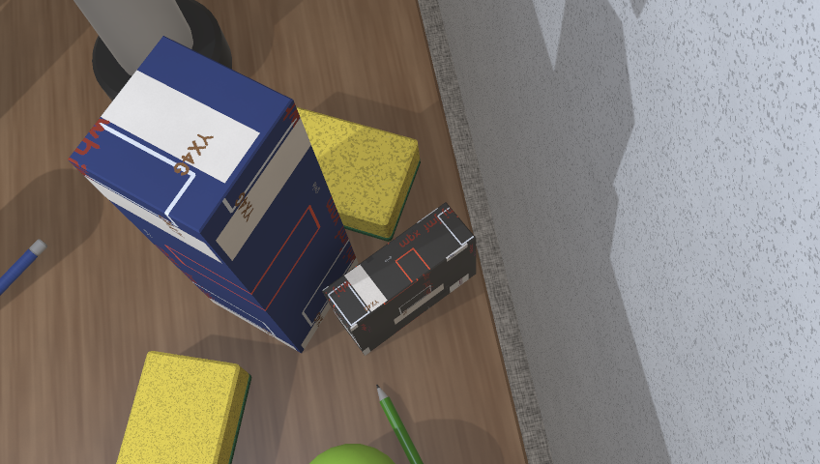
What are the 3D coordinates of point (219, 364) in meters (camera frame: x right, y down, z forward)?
(-0.117, 0.081, 0.519)

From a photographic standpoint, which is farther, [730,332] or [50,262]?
[50,262]

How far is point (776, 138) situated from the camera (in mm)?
327

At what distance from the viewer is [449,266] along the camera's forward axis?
0.510 m

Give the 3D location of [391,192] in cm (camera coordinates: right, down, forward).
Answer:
(-1.2, -2.6, 55.3)

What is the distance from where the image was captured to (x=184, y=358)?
52.3 cm

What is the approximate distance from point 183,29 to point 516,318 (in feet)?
3.021

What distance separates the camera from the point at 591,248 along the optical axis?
0.706 meters

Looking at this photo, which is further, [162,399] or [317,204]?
[162,399]

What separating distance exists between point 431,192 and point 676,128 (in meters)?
0.195

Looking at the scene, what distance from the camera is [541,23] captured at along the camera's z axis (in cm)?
72.0

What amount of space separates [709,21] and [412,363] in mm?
280

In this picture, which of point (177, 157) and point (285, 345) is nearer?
point (177, 157)

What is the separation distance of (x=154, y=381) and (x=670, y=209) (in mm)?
323

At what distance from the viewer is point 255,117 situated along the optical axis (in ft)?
1.199

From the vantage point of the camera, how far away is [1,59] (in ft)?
2.144

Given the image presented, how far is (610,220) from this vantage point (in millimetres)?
619
